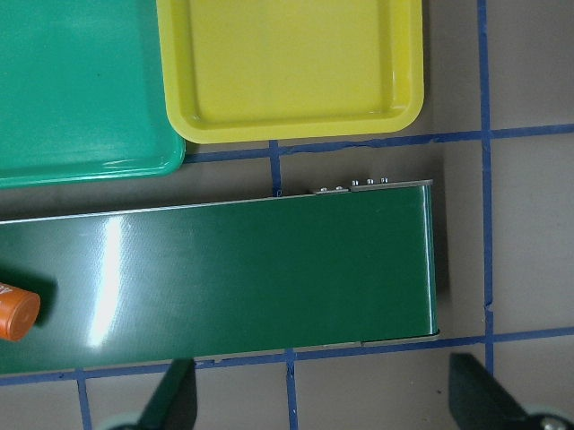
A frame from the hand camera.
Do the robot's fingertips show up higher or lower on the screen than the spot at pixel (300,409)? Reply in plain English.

The robot's fingertips are higher in the image.

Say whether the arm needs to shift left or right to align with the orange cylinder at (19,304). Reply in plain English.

I'd say left.

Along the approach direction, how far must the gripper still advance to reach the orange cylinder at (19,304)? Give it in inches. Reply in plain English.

I'd say 8.3 inches.

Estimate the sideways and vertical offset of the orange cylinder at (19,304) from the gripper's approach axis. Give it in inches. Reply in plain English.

Move the gripper 10.1 inches to the left and 1.9 inches down.

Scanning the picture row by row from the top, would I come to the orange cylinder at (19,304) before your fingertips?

Yes.

